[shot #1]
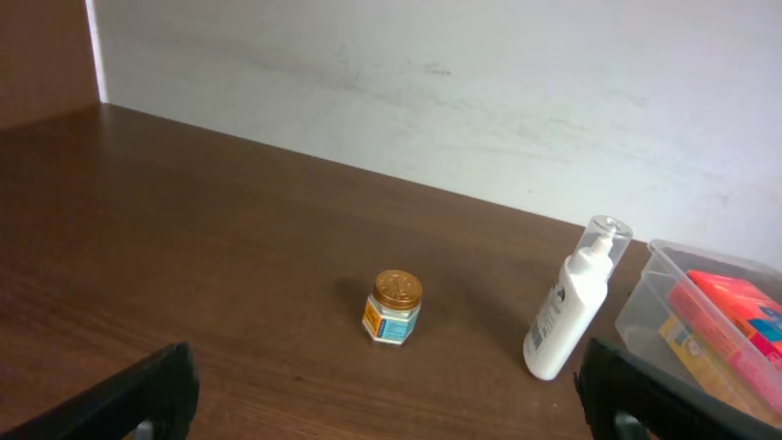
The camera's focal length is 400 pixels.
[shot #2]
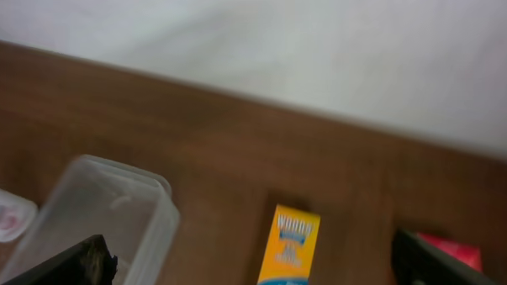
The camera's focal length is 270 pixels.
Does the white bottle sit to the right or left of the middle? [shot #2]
left
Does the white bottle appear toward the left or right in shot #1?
right
